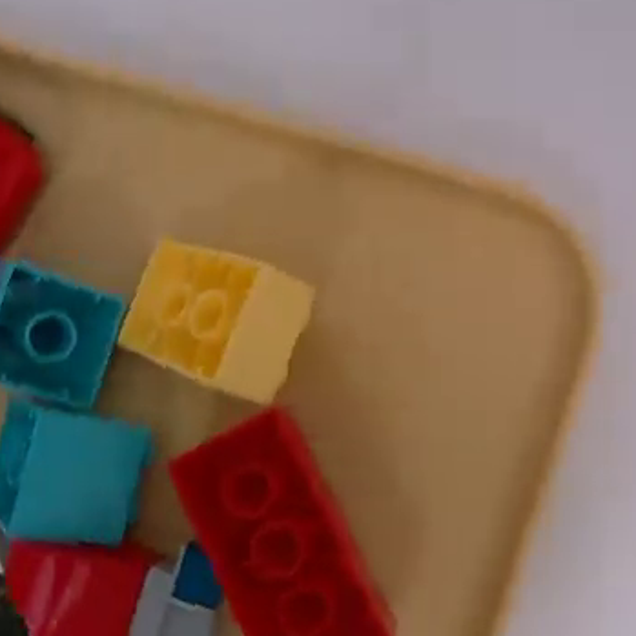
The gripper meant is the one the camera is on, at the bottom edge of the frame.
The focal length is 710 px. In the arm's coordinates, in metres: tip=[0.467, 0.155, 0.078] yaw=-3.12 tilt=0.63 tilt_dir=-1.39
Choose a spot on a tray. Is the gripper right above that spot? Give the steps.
Tray: pixel (440, 356)
Spot straight below the gripper: (402, 544)
Error right in the image ≈ 0.011 m
Error up in the image ≈ 0.051 m
Image right, in the arm's axes = (cos(yaw), sin(yaw)) = (cos(-3.12), sin(-3.12)) = (-1.000, -0.022)
Image up, in the arm's axes = (-sin(yaw), cos(yaw)) = (0.022, -1.000)
Move = error right · image right + error up · image up = 0.011 · (-1.000, -0.022) + 0.051 · (0.022, -1.000) = (-0.010, -0.051) m
Goal = tip + move = (0.467, 0.155) + (-0.010, -0.051) = (0.457, 0.104) m
Distance to move = √((-0.010)² + (-0.051)²) = 0.052 m
Lined up (within 0.02 m)? 0.052 ≥ 0.02, so no
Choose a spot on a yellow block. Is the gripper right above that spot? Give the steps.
Yellow block: pixel (217, 316)
Spot straight below the gripper: (402, 544)
Error right in the image ≈ -0.045 m
Error up in the image ≈ 0.059 m
Image right, in the arm's axes = (cos(yaw), sin(yaw)) = (cos(-3.12), sin(-3.12)) = (-1.000, -0.022)
Image up, in the arm's axes = (-sin(yaw), cos(yaw)) = (0.022, -1.000)
Move = error right · image right + error up · image up = -0.045 · (-1.000, -0.022) + 0.059 · (0.022, -1.000) = (0.046, -0.058) m
Goal = tip + move = (0.467, 0.155) + (0.046, -0.058) = (0.513, 0.097) m
Distance to move = √(0.046² + (-0.058)²) = 0.074 m
Lined up (within 0.02 m)? 0.074 ≥ 0.02, so no
